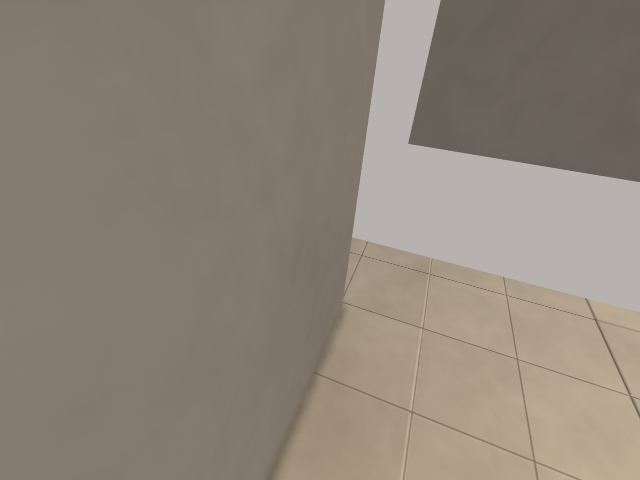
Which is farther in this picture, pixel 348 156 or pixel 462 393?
pixel 462 393

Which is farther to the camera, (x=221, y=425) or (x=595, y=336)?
(x=595, y=336)

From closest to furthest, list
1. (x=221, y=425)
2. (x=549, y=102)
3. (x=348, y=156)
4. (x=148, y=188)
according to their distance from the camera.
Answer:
(x=148, y=188) → (x=221, y=425) → (x=348, y=156) → (x=549, y=102)

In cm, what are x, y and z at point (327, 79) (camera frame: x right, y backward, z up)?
(1.1, -44.0, 23.9)

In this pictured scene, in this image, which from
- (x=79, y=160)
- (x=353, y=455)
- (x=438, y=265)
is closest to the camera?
(x=79, y=160)

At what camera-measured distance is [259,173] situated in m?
0.33

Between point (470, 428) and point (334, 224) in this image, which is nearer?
point (334, 224)

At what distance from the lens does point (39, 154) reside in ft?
0.45

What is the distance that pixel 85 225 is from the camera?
0.541 ft

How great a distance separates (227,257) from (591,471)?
3.695 ft

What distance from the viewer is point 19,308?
14.5 cm

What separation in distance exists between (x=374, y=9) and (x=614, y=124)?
2789mm

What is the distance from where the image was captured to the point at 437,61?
2467mm

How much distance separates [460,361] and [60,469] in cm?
110.5

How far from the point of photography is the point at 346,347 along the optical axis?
1.05 m

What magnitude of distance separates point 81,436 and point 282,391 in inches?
20.16

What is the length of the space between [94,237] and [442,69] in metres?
2.96

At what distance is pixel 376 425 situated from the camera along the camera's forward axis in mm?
855

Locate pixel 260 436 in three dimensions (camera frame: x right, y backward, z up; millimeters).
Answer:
(-119, -589, -392)

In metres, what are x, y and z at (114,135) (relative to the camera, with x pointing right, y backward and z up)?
(-0.116, -0.167, 0.059)

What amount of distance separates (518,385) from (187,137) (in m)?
1.20

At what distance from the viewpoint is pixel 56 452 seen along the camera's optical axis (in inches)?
7.22

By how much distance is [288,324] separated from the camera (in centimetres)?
57.3
